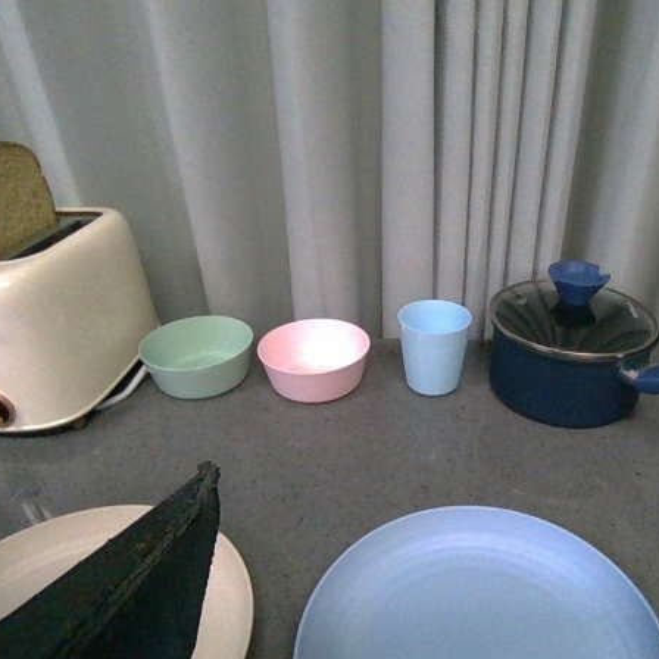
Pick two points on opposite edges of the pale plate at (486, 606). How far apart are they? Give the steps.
Actual size ≈ 21.6 cm
Opposite edges: (306, 606), (649, 606)
Size in the image = 649 - 306 = 343 px
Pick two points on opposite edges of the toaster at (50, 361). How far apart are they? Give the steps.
Actual size ≈ 15.7 cm
Opposite edges: (19, 253), (69, 423)
Size in the image = √((69 - 19)² + (423 - 253)²) = 177 px
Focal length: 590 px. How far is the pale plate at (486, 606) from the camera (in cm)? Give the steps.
Depth = focal length × actual size / size in the image = 590 × 21.6 / 343 = 37.2 cm
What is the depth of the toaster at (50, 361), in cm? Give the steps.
Depth = focal length × actual size / size in the image = 590 × 15.7 / 177 = 52.3 cm
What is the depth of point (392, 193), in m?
0.633
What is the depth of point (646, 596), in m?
0.409
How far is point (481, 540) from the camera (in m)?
0.431
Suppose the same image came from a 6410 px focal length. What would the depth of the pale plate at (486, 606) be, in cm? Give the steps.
Depth = focal length × actual size / size in the image = 6410 × 21.6 / 343 = 403.7 cm
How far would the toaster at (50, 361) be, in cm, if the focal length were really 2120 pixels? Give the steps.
Depth = focal length × actual size / size in the image = 2120 × 15.7 / 177 = 188.0 cm
